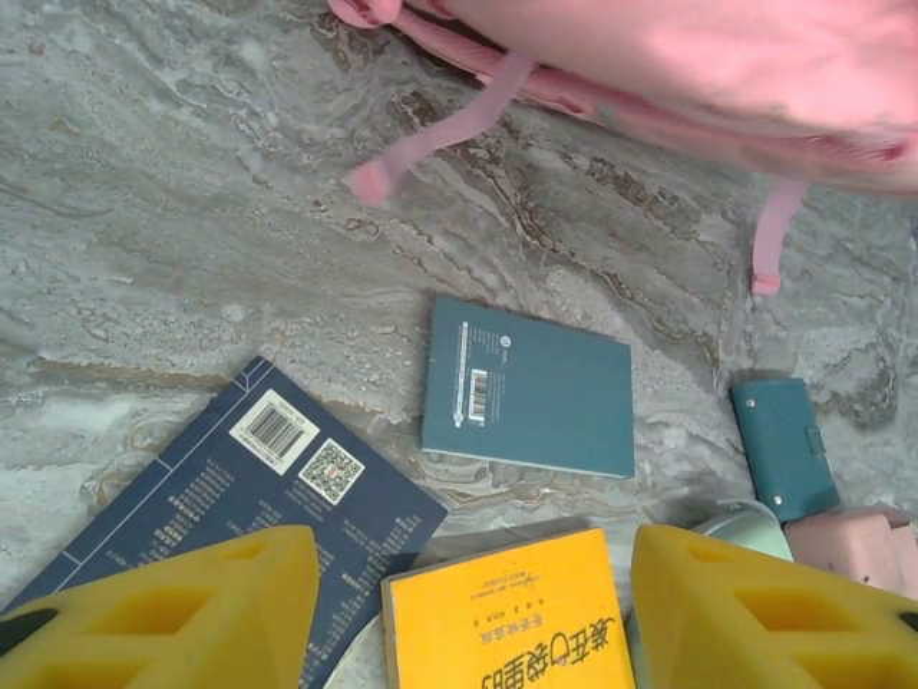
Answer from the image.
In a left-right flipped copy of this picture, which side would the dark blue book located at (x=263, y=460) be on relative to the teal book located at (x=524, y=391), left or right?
Right
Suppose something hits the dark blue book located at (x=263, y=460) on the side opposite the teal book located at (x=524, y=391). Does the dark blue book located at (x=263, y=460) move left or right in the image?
Right
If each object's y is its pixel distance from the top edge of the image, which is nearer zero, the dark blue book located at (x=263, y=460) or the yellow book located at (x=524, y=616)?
The dark blue book
